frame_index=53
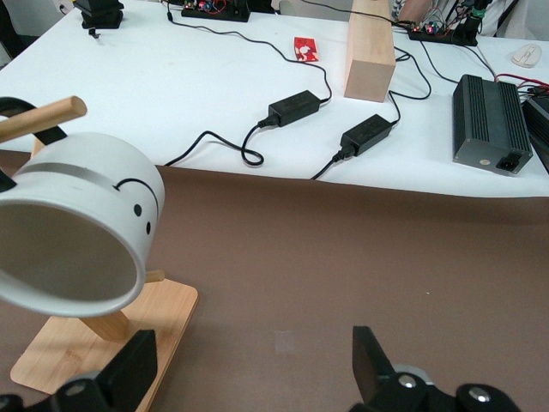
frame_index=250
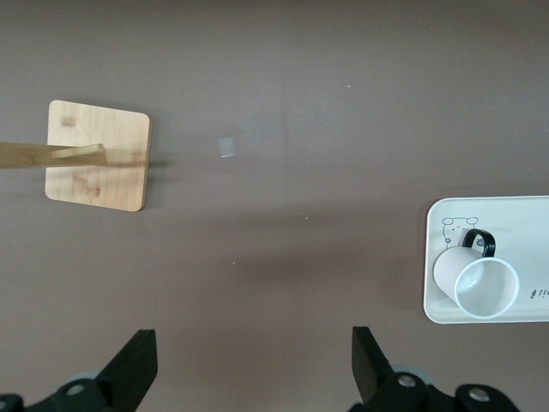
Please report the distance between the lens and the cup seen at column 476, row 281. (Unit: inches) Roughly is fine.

22 in

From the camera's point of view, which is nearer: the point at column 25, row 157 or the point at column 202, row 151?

the point at column 25, row 157

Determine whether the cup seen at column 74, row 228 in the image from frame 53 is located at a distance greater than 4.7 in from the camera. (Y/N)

Y

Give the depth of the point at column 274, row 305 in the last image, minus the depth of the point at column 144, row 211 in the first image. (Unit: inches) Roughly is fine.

15 in

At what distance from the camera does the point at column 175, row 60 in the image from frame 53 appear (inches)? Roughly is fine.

32 in

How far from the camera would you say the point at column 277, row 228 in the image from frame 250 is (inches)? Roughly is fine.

22 in

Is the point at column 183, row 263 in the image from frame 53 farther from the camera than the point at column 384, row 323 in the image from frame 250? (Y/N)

N

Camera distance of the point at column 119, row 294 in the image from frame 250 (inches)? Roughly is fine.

23 in

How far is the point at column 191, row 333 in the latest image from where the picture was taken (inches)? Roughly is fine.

23 in

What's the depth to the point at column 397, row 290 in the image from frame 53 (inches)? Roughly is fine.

18 in

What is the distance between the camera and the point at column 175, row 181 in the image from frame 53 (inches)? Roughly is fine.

22 in

